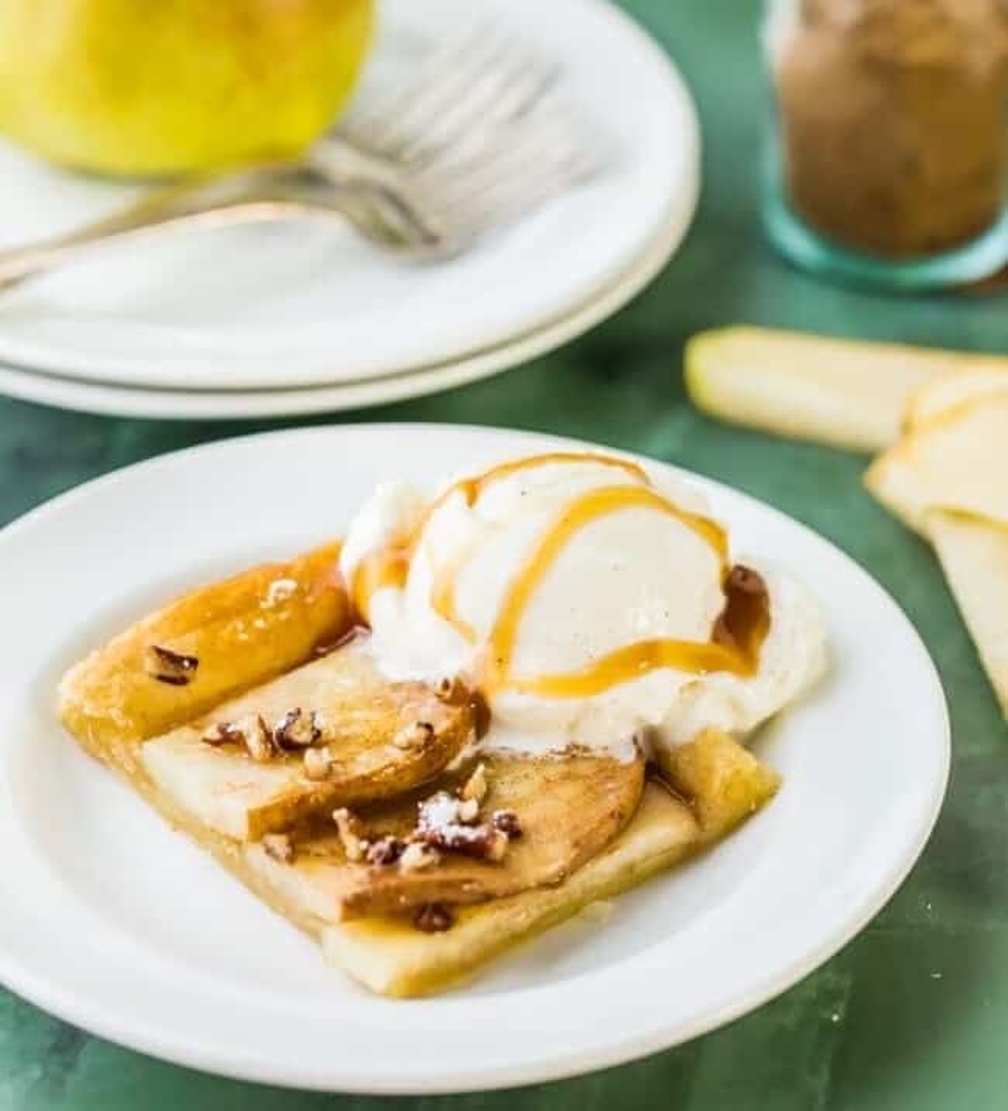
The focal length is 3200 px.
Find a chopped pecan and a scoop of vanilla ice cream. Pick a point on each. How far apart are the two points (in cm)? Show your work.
Chopped pecan: pixel (242, 736), depth ≈ 54.8 cm
Scoop of vanilla ice cream: pixel (569, 604), depth ≈ 56.5 cm
Gap across the image ≈ 6.1 cm
Depth gap = 56.5 − 54.8 = 1.7 cm
Distance = √(gap across the image² + depth gap²) = √(6.1² + 1.7²) = 6.3 cm
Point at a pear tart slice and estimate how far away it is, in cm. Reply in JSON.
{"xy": [376, 781], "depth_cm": 53.6}
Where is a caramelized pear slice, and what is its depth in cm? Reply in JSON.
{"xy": [529, 860], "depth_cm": 52.7}
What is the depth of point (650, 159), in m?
0.755
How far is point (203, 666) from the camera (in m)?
0.570
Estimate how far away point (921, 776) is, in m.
0.539
